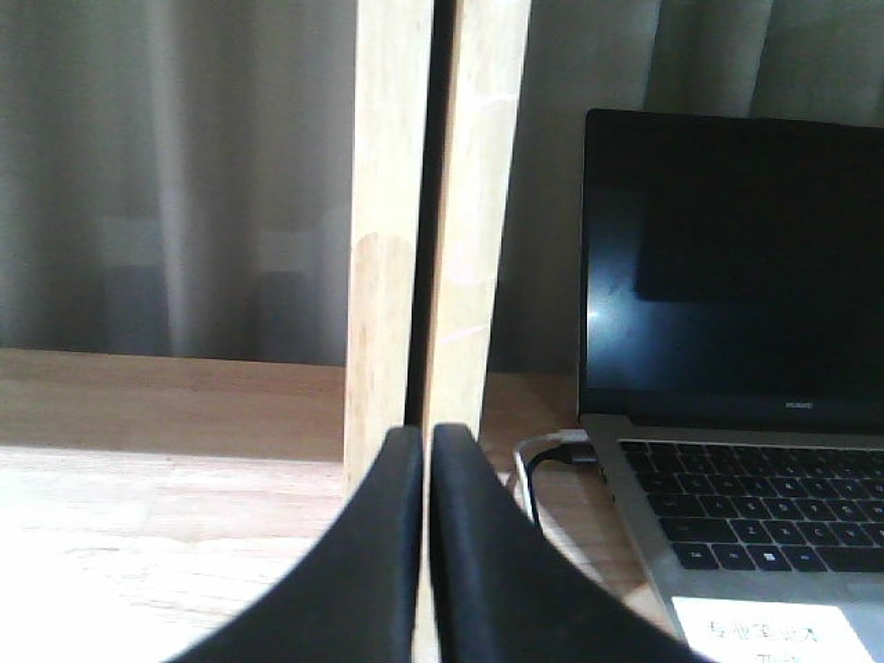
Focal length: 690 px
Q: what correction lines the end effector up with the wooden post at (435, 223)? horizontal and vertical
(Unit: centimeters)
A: 0.3 cm right, 2.0 cm up.
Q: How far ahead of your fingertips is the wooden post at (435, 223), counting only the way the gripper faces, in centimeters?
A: 8.6 cm.
